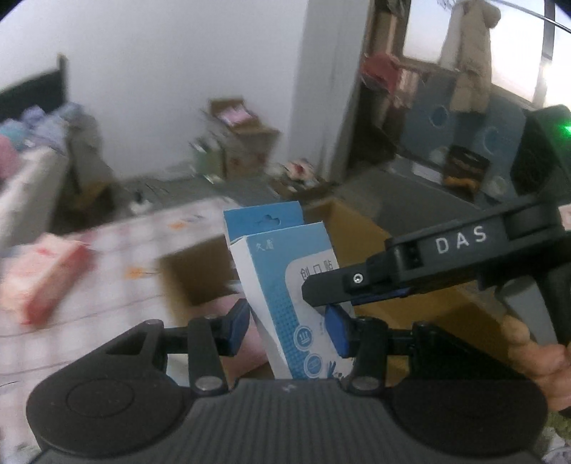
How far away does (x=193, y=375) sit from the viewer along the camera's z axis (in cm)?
6.2

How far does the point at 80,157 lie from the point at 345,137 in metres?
1.753

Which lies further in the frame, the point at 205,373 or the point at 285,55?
the point at 285,55

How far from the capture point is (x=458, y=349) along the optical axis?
0.070 m

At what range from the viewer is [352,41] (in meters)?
1.148

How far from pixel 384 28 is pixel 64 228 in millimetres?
3135

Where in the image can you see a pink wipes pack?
[43, 275]

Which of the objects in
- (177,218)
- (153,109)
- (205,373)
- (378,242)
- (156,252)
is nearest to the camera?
(205,373)

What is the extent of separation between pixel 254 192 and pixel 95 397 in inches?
62.59

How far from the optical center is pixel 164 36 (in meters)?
1.152

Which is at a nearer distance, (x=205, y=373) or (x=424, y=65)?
(x=205, y=373)

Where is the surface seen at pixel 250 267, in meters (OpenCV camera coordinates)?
(-0.019, 0.012, 0.131)

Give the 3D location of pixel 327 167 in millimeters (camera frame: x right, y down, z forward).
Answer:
(248, -470, 1623)

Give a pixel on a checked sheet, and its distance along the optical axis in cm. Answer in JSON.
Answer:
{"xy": [107, 303], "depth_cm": 32.8}

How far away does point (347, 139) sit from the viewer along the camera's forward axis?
155.0 cm

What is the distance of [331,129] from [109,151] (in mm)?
1463

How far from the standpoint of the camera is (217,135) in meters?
1.614

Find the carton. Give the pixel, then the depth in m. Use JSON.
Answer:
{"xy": [360, 228], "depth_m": 0.363}

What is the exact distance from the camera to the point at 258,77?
149.5 cm

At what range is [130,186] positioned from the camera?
1.532m
